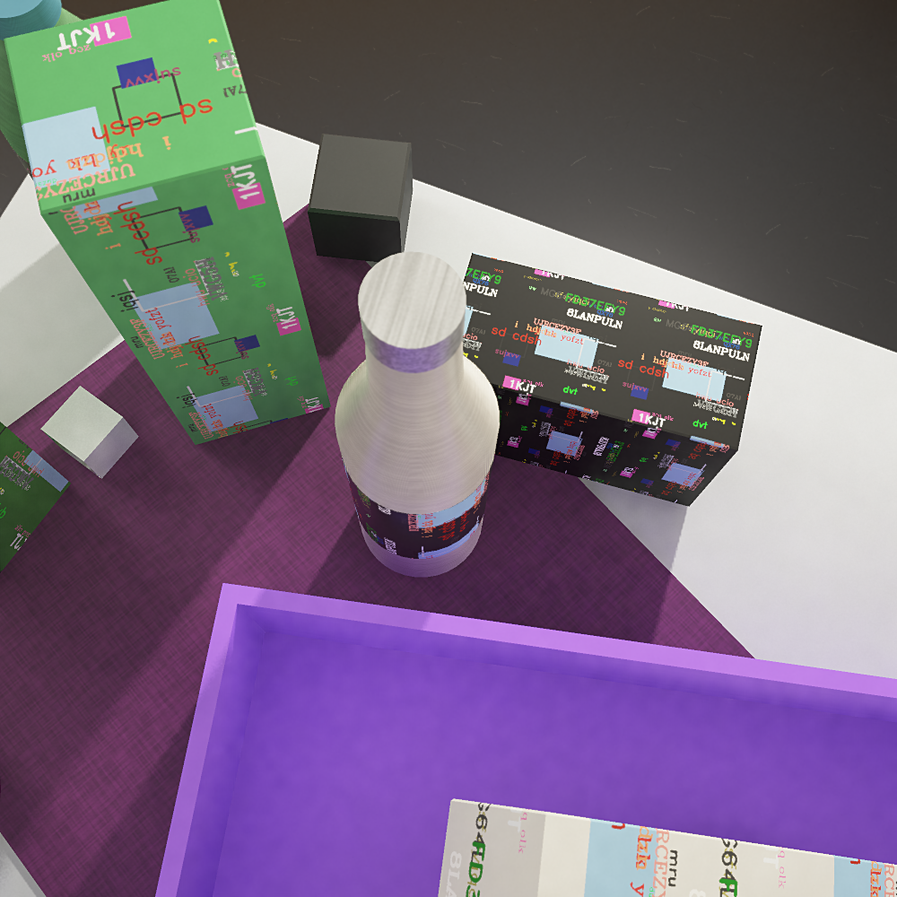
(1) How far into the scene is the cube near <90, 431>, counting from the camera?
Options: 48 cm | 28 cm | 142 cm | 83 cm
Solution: 48 cm
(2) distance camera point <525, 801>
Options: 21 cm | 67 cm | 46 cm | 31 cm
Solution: 46 cm
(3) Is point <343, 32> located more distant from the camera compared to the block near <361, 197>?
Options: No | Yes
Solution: Yes
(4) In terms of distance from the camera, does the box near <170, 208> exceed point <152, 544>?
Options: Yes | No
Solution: No
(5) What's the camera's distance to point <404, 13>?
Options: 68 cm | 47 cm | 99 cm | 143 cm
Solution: 143 cm
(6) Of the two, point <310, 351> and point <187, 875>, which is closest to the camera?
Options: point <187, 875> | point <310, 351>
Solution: point <187, 875>
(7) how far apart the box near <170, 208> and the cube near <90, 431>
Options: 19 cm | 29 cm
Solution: 19 cm
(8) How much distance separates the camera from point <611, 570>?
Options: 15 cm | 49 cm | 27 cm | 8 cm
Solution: 49 cm
